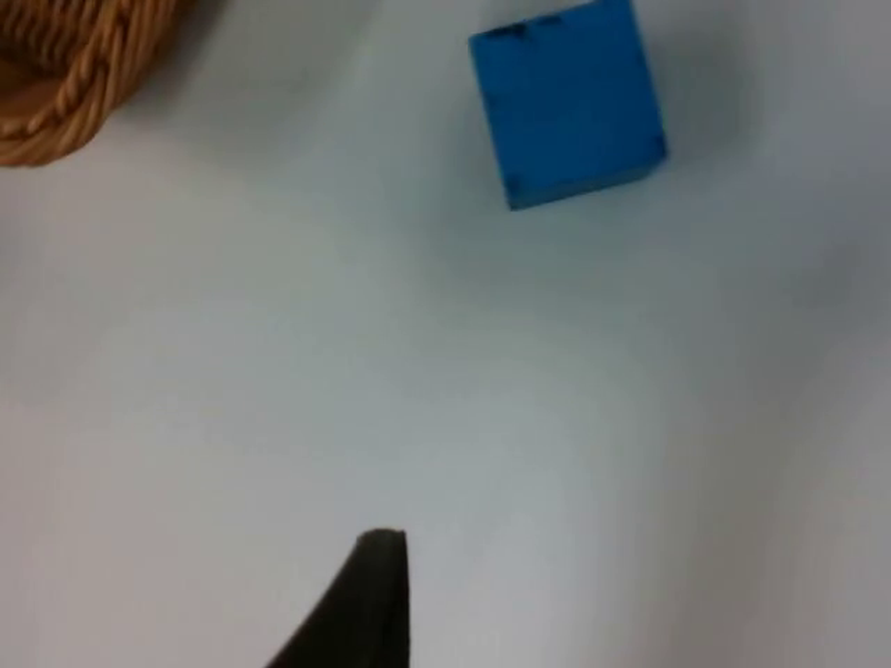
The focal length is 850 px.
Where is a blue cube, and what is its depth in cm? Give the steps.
Pixel: (567, 102)
Opposite edges: (489, 122), (652, 80)
Span in pixels = √((652 - 489)² + (122 - 80)²) = 168 px
Real span ≈ 4.9 cm
Distance from the camera = focal length × real span / span in pixels = 850 × 4.9 / 168 = 24.8 cm
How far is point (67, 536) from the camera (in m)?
0.328
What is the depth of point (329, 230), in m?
0.310
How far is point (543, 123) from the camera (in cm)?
25.3
